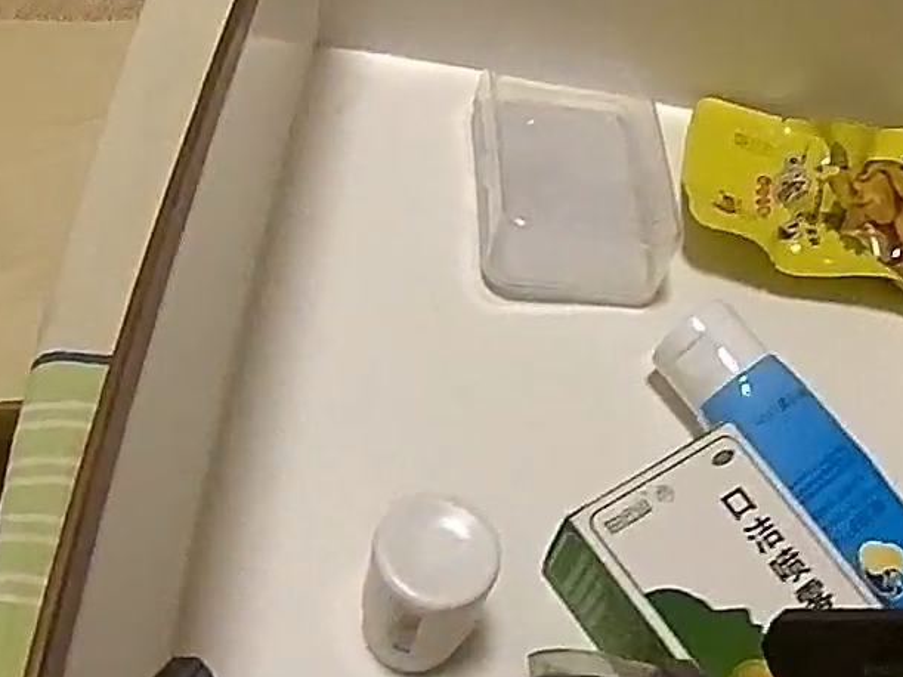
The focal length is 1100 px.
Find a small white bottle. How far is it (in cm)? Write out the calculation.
Position in the image: (427, 586)
Endpoints: (367, 569), (485, 606)
Span in pixels = √((485 − 367)² + (606 − 569)²) = 124 px
Real span ≈ 2.6 cm
Depth = focal length × real span ÷ span in pixels = 1100 × 2.6 ÷ 124 = 23.1 cm
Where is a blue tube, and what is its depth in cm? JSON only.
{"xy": [786, 408], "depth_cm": 28.9}
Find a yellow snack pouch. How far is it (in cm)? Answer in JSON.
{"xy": [831, 201], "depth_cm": 34.6}
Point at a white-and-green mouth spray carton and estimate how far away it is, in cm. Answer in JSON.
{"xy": [683, 541], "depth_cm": 25.6}
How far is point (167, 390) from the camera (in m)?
0.203
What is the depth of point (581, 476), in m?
0.298
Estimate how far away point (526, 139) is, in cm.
36.1
